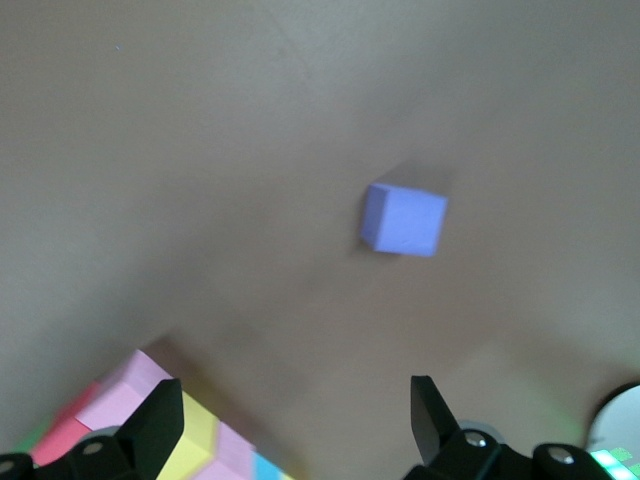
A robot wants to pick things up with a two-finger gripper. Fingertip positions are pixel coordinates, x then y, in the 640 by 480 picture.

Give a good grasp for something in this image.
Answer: [[388, 256], [408, 175]]

